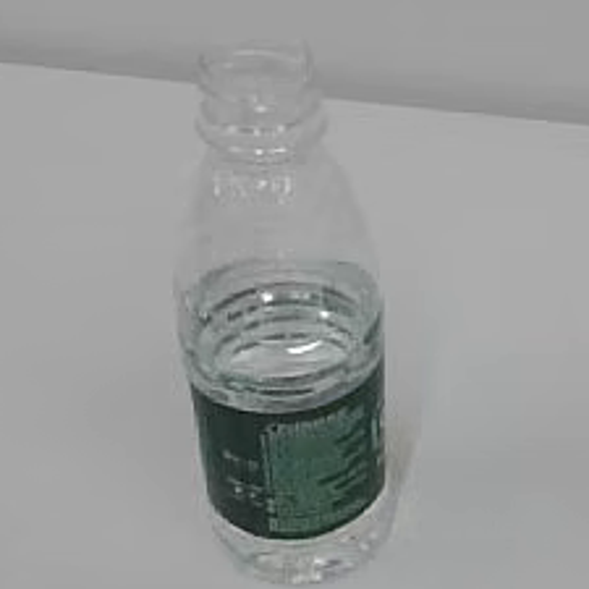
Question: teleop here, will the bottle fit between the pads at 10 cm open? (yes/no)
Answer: Yes.

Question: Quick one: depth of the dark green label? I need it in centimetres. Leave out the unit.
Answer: 38.0

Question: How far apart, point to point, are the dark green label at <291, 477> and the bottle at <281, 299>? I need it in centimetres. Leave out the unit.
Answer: 5.7

